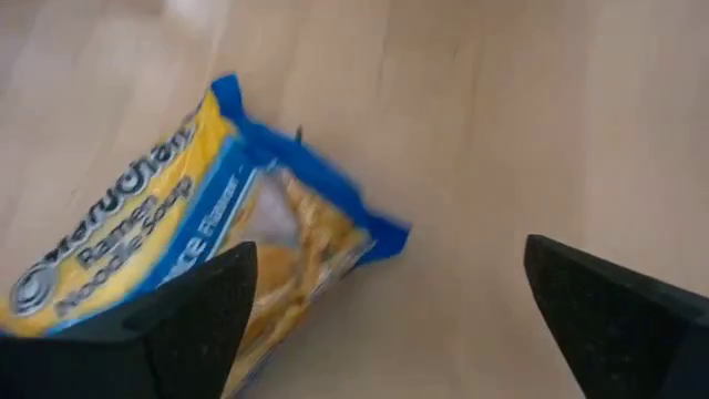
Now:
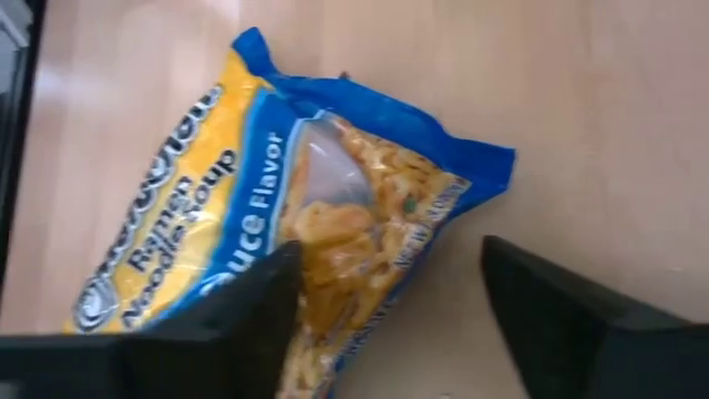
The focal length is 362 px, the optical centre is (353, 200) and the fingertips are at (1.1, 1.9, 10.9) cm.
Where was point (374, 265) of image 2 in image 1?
[292, 297]
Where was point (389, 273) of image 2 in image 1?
[302, 306]
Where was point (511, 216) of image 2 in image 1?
[400, 278]
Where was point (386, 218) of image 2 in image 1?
[306, 261]
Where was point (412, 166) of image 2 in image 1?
[335, 222]
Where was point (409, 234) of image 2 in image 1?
[323, 277]
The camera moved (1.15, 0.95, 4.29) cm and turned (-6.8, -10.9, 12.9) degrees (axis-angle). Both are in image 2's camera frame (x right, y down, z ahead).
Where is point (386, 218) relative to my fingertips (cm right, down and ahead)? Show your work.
Match in image 1: (306, 261)
Lens distortion: small
Corrected for the turn = (306, 261) rotated by (6.8, 10.9, -12.9) degrees = (385, 219)
Shift in x = 385 − 386 = -1 px, too small to triangulate
Estimated depth ≈ 9.4 cm
Right of the camera = (x − centre x) × depth ÷ focal length = (386 − 353) × 9.4 ÷ 362 = 0.9 cm
Down from the camera = (y − centre y) × depth ÷ focal length = (218 − 200) × 9.4 ÷ 362 = 0.5 cm
From the fingertips = (right, down, depth) − fingertips = (0.9, 0.5, 9.4) − (1.1, 1.9, 10.9) = (-0.2, -1.4, -1.5) cm
Is that point where the fingertips would close? no
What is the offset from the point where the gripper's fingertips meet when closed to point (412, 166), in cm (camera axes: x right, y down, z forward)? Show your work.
Match in image 1: (335, 222)
Lens distortion: small
Corrected for the turn = (335, 222) rotated by (6.8, 10.9, -12.9) degrees = (404, 175)
Shift in y = 175 − 166 = 9 px, too small to triangulate
Estimated depth ≈ 9.4 cm
Right of the camera = (x − centre x) × depth ÷ focal length = (412 − 353) × 9.4 ÷ 362 = 1.5 cm
Down from the camera = (y − centre y) × depth ÷ focal length = (166 − 200) × 9.4 ÷ 362 = -0.9 cm
From the fingertips = (right, down, depth) − fingertips = (1.5, -0.9, 9.4) − (1.1, 1.9, 10.9) = (0.4, -2.8, -1.5) cm
Is that point where the fingertips would close? no
